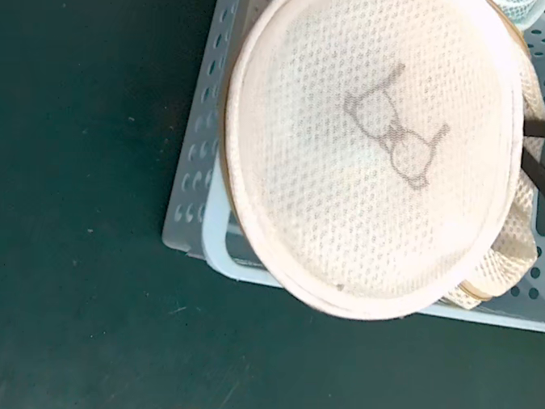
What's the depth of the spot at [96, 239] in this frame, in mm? About 288 millimeters.
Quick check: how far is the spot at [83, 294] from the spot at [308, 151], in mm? About 126 millimeters.
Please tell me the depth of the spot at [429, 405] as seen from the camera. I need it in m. About 0.404 meters.
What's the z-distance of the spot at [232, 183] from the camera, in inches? About 9.0 inches.
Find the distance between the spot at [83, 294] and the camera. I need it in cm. About 28.5 centimeters.
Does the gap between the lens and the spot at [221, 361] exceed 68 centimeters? No.
